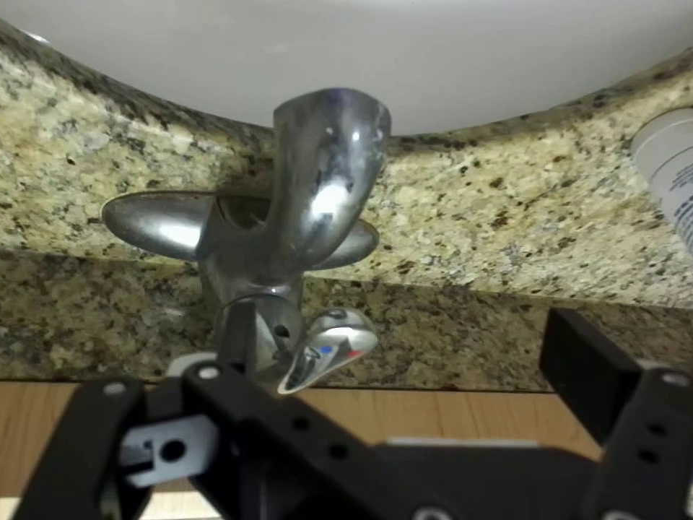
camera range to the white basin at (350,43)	244mm
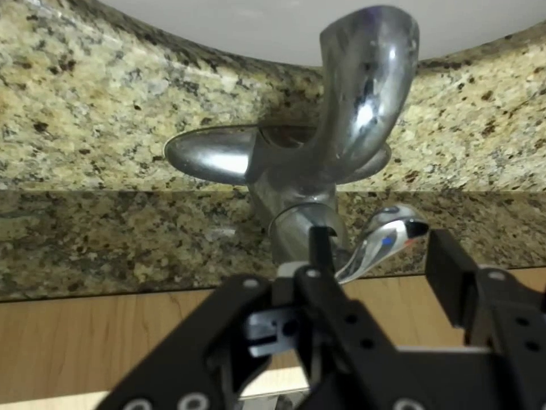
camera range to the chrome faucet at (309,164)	214mm
